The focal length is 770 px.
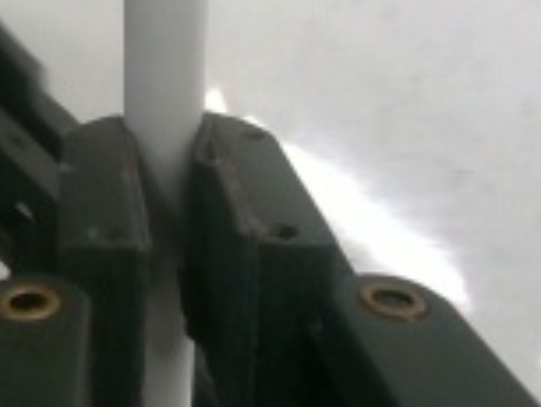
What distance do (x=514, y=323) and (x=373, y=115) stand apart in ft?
0.23

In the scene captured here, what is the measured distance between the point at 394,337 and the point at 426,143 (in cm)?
17.1

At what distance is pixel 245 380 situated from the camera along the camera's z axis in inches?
3.06

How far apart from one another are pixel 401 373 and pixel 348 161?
0.574 feet

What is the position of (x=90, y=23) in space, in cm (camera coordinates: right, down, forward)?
(-6.6, -6.6, 27.3)

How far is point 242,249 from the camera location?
75 millimetres

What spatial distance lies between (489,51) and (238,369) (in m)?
0.18

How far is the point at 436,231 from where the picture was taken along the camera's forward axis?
0.23 metres

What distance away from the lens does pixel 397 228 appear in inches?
8.99

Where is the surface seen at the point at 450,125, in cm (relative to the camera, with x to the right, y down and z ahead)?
(5.0, -2.3, 23.5)

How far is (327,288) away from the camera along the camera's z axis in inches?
2.99

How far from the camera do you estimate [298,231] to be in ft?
0.25

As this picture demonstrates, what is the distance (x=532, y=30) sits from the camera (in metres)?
0.24

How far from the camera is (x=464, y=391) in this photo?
64mm

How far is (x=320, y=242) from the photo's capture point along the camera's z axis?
75mm

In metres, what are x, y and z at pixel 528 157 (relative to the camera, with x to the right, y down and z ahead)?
(0.067, -0.013, 0.227)
